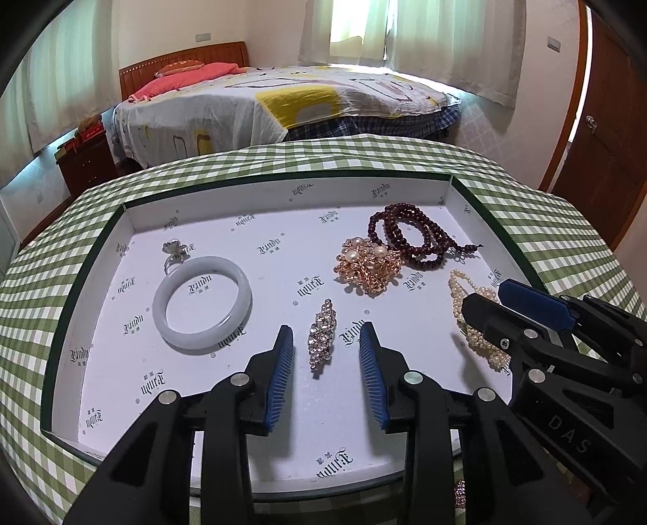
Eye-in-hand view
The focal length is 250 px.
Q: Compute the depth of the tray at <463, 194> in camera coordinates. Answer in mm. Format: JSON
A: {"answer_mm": 205}
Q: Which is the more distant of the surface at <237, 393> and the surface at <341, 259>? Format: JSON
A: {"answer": "surface at <341, 259>"}
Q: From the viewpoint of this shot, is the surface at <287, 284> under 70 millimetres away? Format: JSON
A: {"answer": false}
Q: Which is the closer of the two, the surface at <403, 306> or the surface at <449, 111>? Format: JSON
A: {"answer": "surface at <403, 306>"}
